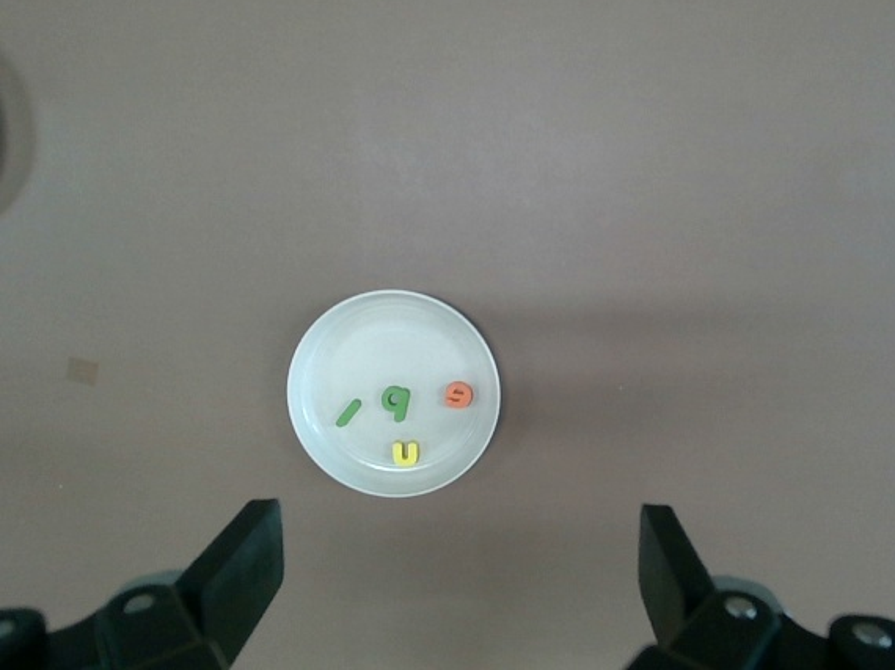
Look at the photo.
Operator: My fingers vs the beige plate at (393, 333): how far apart, left to right?
Robot: Left: 93 millimetres
Operator: how far is the beige plate at (393, 333) in front of gripper along the direction its pointing
Robot: 417 millimetres
